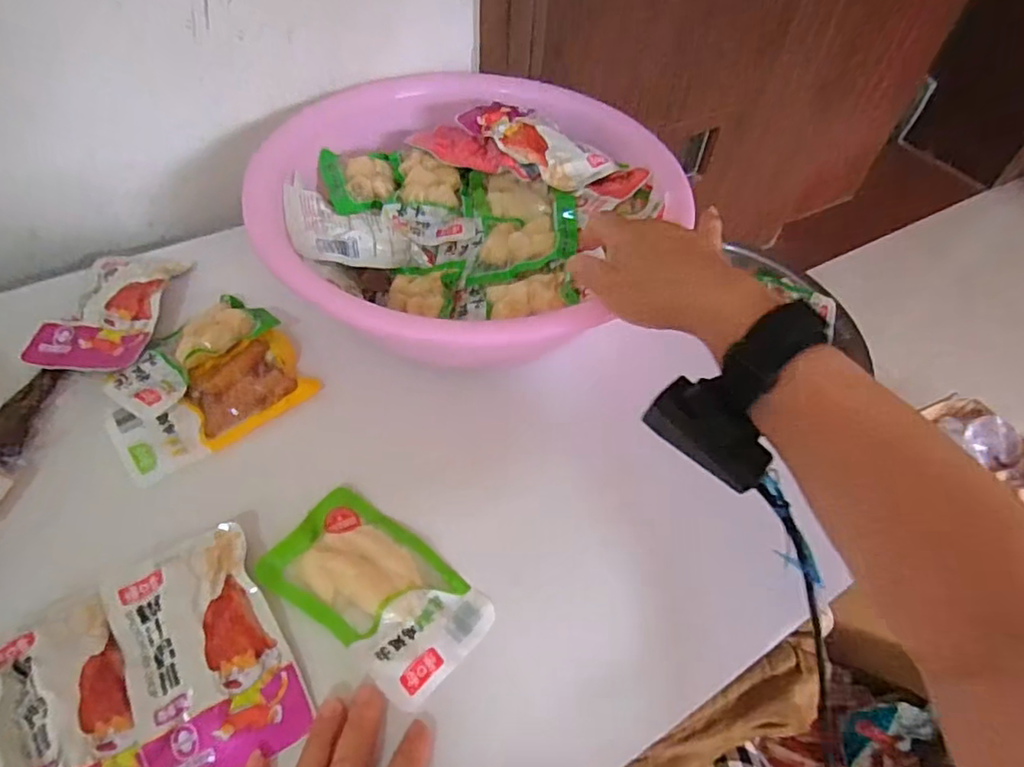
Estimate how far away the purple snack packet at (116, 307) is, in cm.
48.1
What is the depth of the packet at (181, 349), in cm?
45.8
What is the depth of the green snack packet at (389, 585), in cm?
36.9
